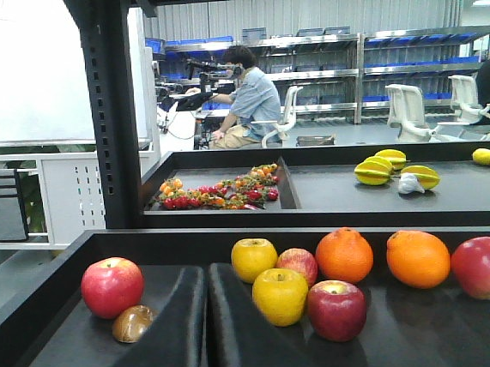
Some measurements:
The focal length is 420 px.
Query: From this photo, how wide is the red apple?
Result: Approximately 3.0 in.
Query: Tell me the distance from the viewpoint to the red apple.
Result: Approximately 22.2 in.
